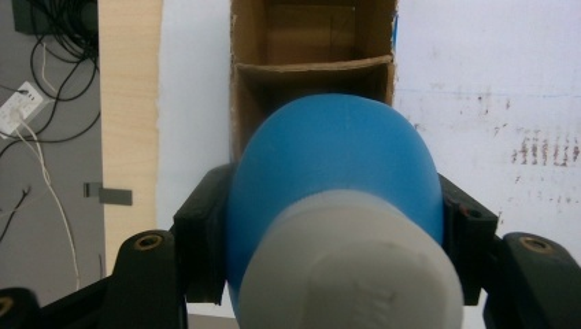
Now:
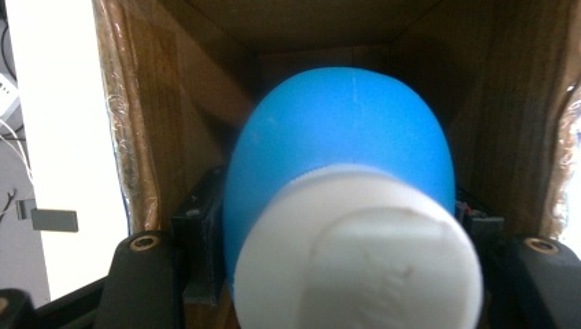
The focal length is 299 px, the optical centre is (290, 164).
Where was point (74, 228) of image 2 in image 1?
[130, 203]
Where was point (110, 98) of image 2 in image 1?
[228, 117]
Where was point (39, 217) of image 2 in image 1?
[104, 194]
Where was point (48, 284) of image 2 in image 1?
[105, 246]
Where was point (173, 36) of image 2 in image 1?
[243, 91]
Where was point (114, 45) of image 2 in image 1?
[231, 99]
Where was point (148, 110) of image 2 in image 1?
[238, 122]
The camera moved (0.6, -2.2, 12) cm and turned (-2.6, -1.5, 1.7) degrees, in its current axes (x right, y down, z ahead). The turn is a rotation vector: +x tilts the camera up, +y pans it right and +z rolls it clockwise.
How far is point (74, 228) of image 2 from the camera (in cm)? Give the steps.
In image 1: (130, 203)
Lens distortion: small
Without the rotation = (130, 203) rotated by (2.6, 1.5, -1.7) degrees = (142, 193)
Parallax in x = 142 - 74 = 68 px
Pixels from centre = 142 - 290 = -148 px
Depth = (focal length · move right - pixels from centre · move ahead) / parallax = (299 · 0.6 - (-148) · 12) / 68 = (179.4 - (-1776)) / 68 = 1955.4 / 68 = 28.8 cm
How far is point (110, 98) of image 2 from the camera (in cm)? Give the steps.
In image 1: (228, 117)
Lens distortion: small
Without the rotation = (228, 117) rotated by (2.6, 1.5, -1.7) degrees = (234, 105)
Parallax in x = 234 - 110 = 124 px
Pixels from centre = 234 - 290 = -56 px
Depth = (focal length · move right - pixels from centre · move ahead) / parallax = (299 · 0.6 - (-56) · 12) / 124 = (179.4 - (-672)) / 124 = 851.4 / 124 = 6.9 cm
